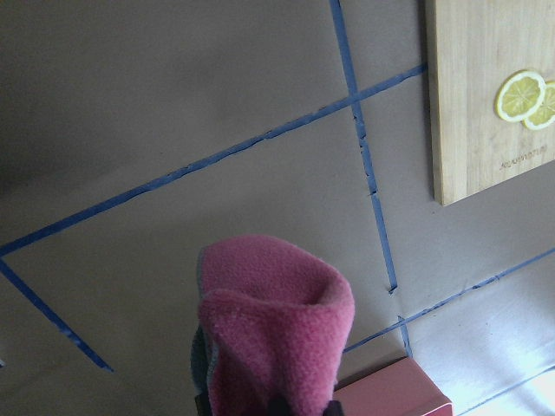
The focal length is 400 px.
Determine whether the point at <360, 93> is positioned at a distance of less than 20 centimetres from the camera. no
farther from camera: the point at <78, 163> than the point at <258, 390>? yes
Range to the point at <459, 55> (centimeters)? 41.0 centimetres
Under 8 centimetres from the camera, the point at <257, 246>? no
In three-dimensional space, how far apart are the point at <416, 111> and the point at <78, 163> (centimeters)? 35.3 centimetres
